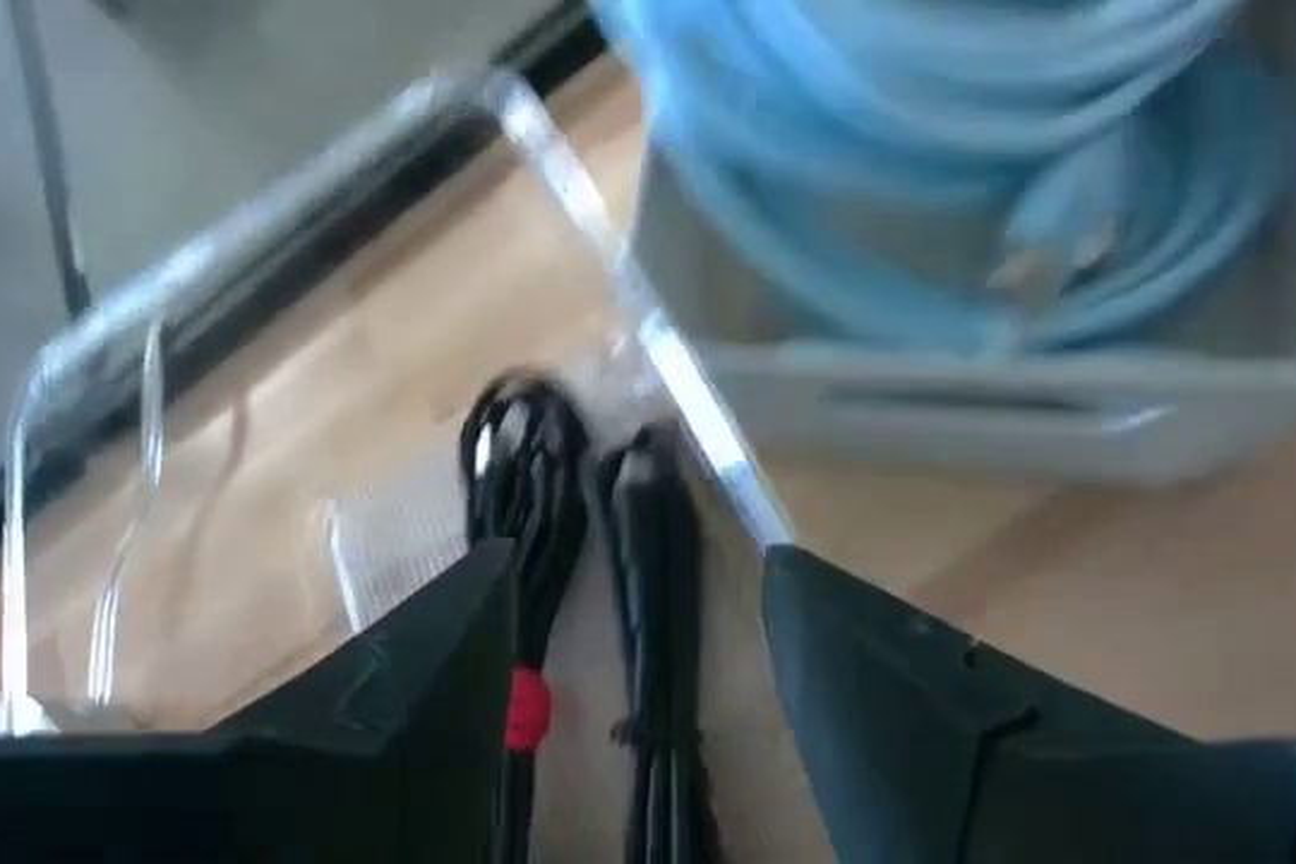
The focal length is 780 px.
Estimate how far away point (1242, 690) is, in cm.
16.9
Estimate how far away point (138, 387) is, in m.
0.324
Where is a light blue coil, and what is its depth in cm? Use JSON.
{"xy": [1074, 109], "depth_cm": 15.6}
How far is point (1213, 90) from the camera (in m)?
0.182
